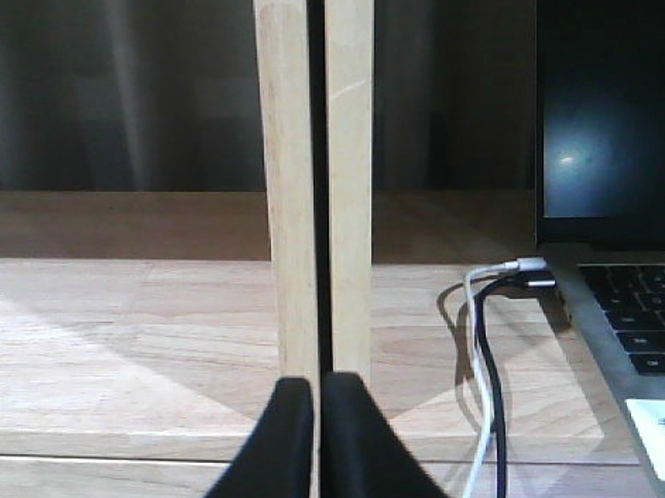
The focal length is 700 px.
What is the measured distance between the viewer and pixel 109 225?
0.547 m

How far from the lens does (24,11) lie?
0.615 m

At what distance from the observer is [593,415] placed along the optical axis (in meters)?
0.349

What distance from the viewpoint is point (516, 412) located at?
35.2 cm

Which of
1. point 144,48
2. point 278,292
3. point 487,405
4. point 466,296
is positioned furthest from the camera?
point 144,48

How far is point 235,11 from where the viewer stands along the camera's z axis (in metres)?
0.629

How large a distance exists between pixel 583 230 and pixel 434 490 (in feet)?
1.391

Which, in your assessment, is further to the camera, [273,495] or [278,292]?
[278,292]

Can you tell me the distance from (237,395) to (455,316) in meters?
0.144

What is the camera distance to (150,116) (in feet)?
2.175

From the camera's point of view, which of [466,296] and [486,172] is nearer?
[466,296]

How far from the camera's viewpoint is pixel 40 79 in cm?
64.4

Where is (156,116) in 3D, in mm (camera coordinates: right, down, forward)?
(-168, -127, 663)

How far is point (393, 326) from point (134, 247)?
0.210 meters

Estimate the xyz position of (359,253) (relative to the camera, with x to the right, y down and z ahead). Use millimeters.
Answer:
(11, 2, 294)

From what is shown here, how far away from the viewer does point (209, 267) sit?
48.5cm

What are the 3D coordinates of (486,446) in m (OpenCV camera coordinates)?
(0.074, 0.095, 0.338)

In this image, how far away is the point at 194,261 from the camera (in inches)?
19.36

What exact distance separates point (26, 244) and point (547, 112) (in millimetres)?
384

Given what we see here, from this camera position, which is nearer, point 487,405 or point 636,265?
point 487,405

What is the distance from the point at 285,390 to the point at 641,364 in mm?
307

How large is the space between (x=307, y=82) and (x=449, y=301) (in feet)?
0.735

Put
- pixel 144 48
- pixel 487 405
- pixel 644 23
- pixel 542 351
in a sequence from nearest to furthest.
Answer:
pixel 487 405 < pixel 542 351 < pixel 644 23 < pixel 144 48
